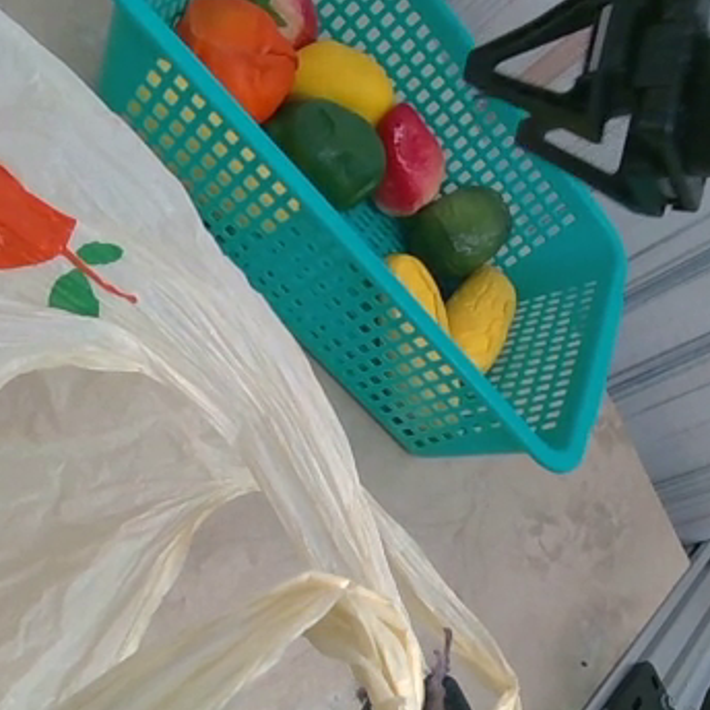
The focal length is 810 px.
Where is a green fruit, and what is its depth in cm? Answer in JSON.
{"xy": [329, 141], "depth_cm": 47.8}
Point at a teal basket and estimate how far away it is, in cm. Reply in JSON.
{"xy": [306, 254], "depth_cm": 41.6}
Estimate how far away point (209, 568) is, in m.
0.393
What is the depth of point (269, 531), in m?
0.426
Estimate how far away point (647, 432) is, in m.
0.797
